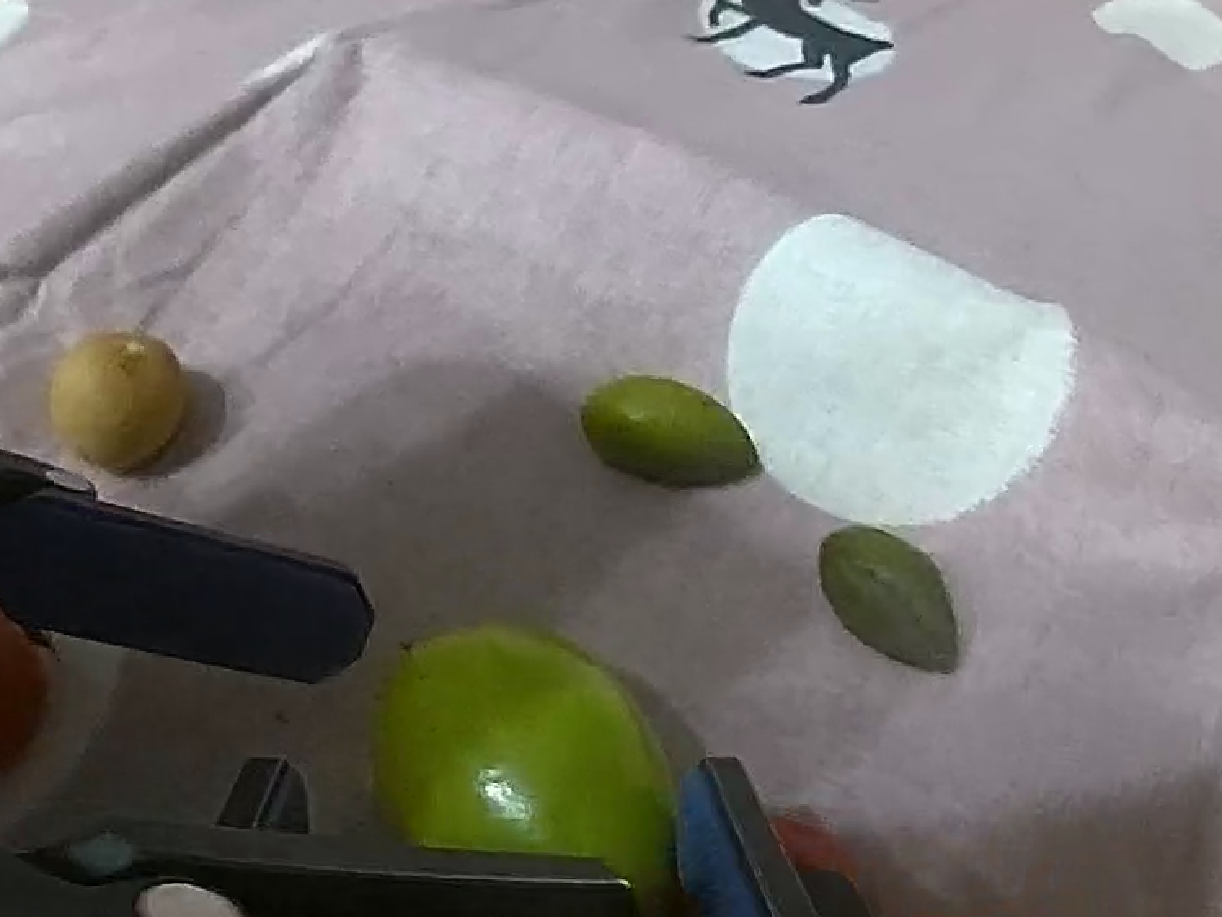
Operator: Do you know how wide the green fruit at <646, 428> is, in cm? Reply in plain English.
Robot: The green fruit at <646, 428> is roughly 1.9 centimetres across.
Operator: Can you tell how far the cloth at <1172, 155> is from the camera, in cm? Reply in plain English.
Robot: The camera is separated from the cloth at <1172, 155> by 26.5 centimetres.
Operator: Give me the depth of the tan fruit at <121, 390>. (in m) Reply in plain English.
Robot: Measured from the camera, the tan fruit at <121, 390> is 0.185 metres away.
